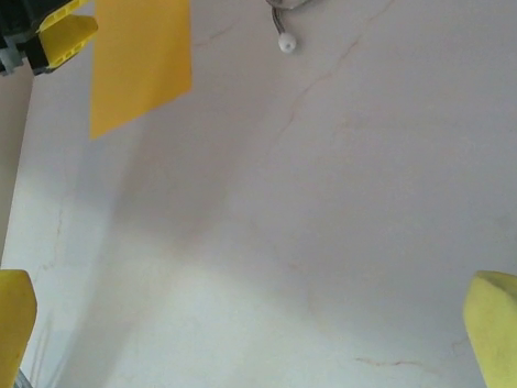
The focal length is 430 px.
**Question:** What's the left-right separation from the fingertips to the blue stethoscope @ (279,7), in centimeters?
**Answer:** 2.1 cm right to line up with the blue stethoscope @ (279,7).

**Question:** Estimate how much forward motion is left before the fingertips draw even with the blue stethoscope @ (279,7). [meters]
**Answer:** Approx. 0.245 m.

